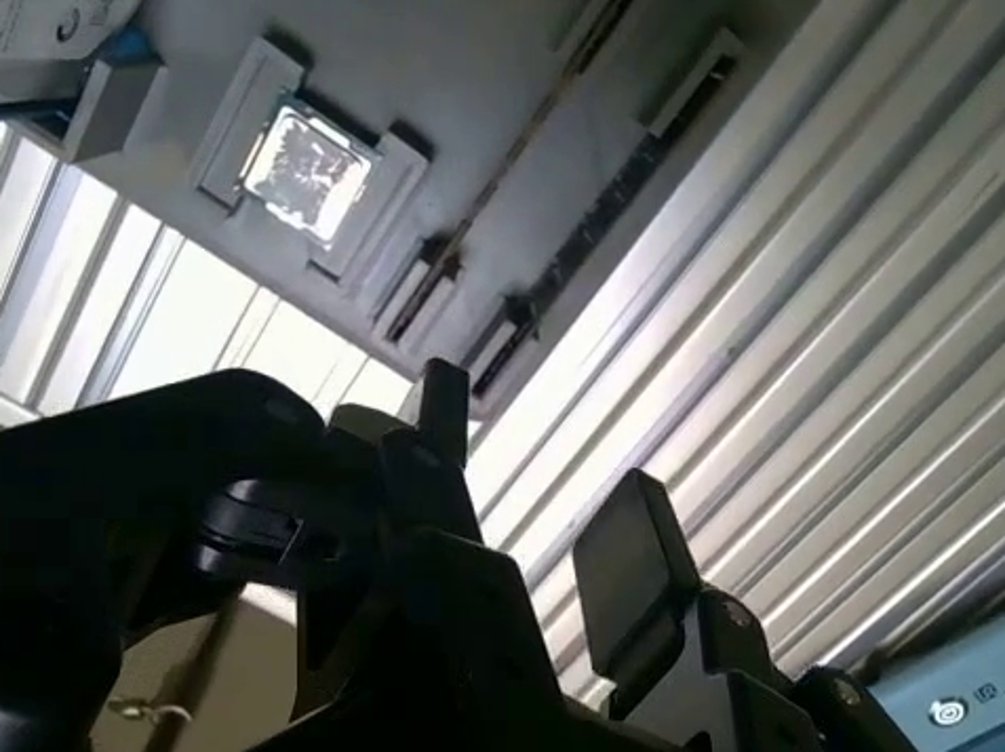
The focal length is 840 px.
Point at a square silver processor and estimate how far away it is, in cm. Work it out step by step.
Pixel: (308, 169)
Edge pixels: (260, 143), (356, 203)
Span in pixels = √((356 − 260)² + (203 − 143)²) = 113 px
True span ≈ 3.6 cm
Depth = focal length × true span / span in pixels = 840 × 3.6 / 113 = 26.8 cm
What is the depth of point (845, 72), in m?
0.274
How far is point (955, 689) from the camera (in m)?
0.360
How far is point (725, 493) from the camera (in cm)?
35.3
